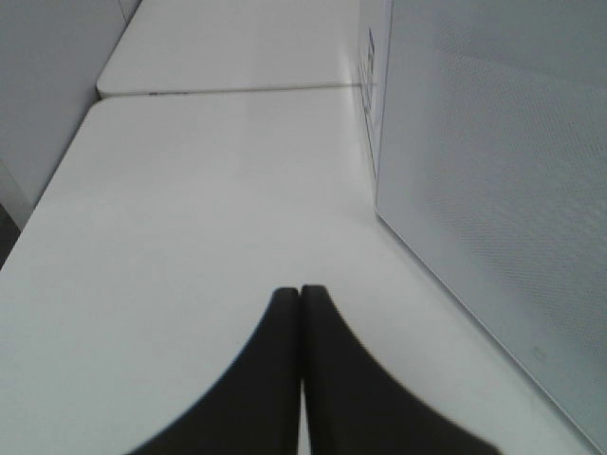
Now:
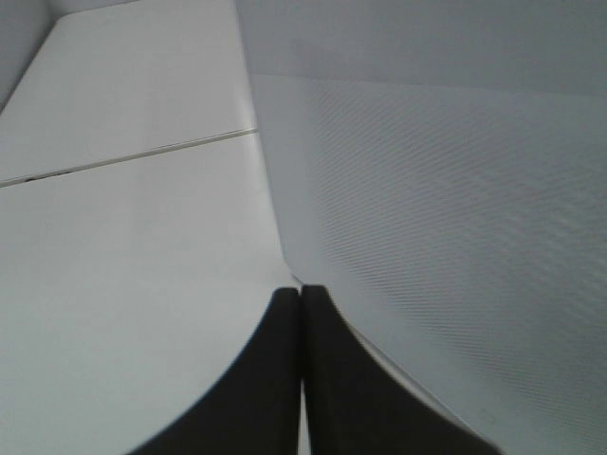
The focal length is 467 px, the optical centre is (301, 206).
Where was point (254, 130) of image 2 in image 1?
[353, 84]
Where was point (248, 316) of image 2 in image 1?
[335, 243]
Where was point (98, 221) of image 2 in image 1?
[210, 141]
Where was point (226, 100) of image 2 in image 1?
[329, 52]
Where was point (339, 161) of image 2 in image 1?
[459, 122]
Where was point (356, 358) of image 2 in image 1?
on the gripper
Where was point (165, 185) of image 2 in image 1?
[269, 121]
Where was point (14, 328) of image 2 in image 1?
[141, 215]
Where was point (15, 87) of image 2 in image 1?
[136, 8]
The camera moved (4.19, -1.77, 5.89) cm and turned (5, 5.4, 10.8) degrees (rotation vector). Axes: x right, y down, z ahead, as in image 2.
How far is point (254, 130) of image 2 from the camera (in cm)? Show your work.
Match in image 1: (353, 84)
Lens distortion: small
With the camera's turn undone = (353, 84) rotated by (-5, -5.4, -10.8) degrees = (289, 124)
Parallax in x = 289 − 254 = 35 px
Pixels from centre = 289 − 301 = -12 px
Depth = (focal length × move right − pixels from centre × move ahead) ÷ parallax = (467 × 4.19 − (-12) × 5.89) ÷ 35 = (1956.73 − (-70.68)) ÷ 35 = 2027.41 ÷ 35 = 57.9 cm
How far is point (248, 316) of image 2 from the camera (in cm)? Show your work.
Match in image 1: (335, 243)
Lens distortion: small
With the camera's turn undone = (335, 243) rotated by (-5, -5.4, -10.8) degrees = (302, 281)
Parallax in x = 302 − 248 = 54 px
Pixels from centre = 302 − 301 = 1 px
Depth = (focal length × move right − pixels from centre × move ahead) ÷ parallax = (467 × 4.19 − 1 × 5.89) ÷ 54 = (1956.73 − 5.89) ÷ 54 = 1950.84 ÷ 54 = 36.1 cm
